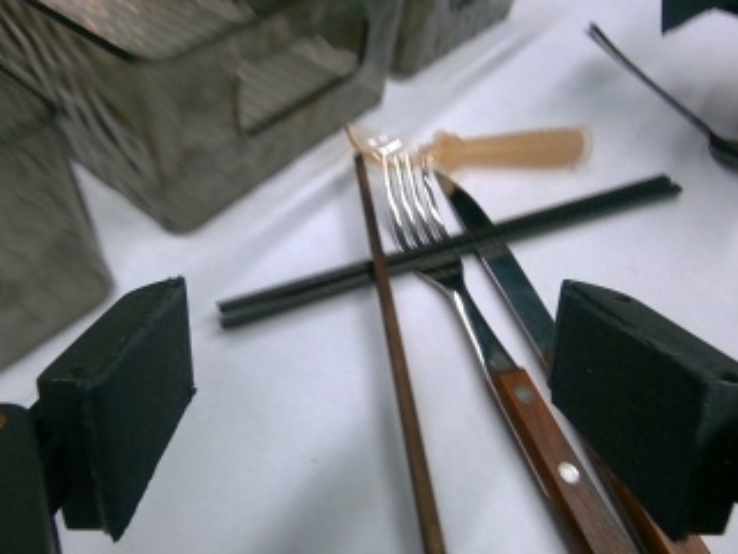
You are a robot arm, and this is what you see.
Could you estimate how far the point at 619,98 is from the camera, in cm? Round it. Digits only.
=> 33
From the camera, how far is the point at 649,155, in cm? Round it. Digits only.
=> 29
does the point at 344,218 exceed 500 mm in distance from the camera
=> no
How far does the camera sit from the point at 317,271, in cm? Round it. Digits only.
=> 20
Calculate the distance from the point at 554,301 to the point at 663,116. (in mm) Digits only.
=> 184
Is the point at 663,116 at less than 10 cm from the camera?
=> no
